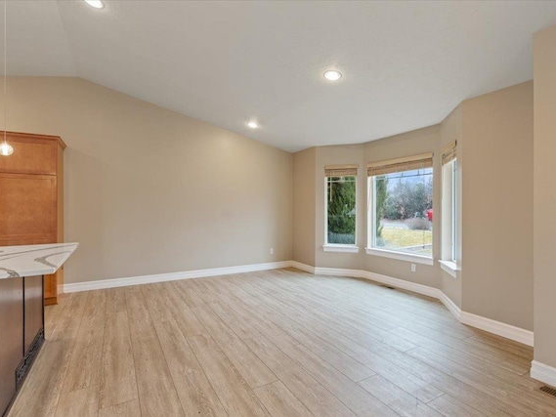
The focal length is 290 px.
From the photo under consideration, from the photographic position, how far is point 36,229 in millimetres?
3706

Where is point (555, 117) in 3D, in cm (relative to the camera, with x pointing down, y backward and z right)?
(-67, -213, 205)

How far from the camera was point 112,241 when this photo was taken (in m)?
4.60

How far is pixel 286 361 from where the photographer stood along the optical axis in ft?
7.96

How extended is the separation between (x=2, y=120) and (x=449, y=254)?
6.51 metres

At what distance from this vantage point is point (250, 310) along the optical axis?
3.66 metres

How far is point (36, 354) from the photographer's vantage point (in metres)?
2.48

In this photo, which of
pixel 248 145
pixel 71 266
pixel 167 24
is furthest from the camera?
pixel 248 145

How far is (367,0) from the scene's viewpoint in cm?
208

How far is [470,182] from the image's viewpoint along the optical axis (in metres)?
3.24

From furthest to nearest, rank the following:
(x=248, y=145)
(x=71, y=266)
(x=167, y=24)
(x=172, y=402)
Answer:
(x=248, y=145)
(x=71, y=266)
(x=167, y=24)
(x=172, y=402)

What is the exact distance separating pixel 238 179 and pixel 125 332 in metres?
3.44

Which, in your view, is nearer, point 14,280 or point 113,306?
point 14,280

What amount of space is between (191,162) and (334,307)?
3.51m

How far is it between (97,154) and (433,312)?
5.34 metres

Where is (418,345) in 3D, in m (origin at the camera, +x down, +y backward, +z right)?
(1.30, -2.73, 1.34)

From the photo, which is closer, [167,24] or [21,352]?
[21,352]

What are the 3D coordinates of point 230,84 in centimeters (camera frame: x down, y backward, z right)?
(-163, -375, -63)

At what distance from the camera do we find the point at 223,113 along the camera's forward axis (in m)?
4.80

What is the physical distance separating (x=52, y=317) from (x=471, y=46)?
513cm

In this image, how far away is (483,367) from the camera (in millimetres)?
2340

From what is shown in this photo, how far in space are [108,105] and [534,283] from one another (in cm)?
577

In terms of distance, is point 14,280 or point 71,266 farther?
point 71,266
